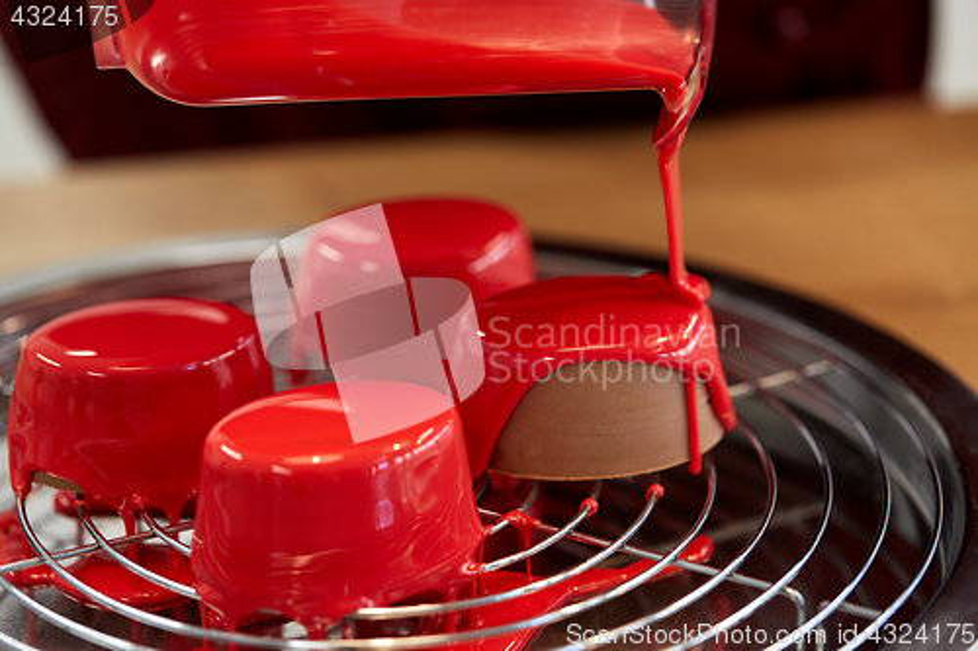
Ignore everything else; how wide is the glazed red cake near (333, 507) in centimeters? 7.2 centimetres
